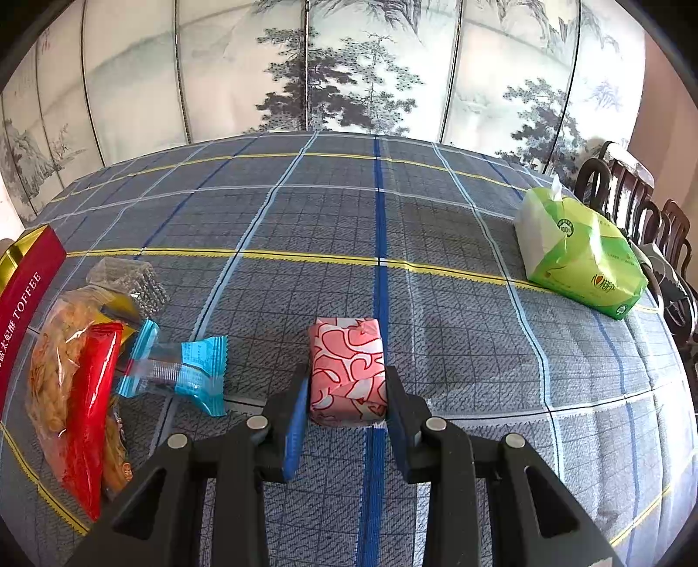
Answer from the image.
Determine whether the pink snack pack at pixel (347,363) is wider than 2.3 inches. No.
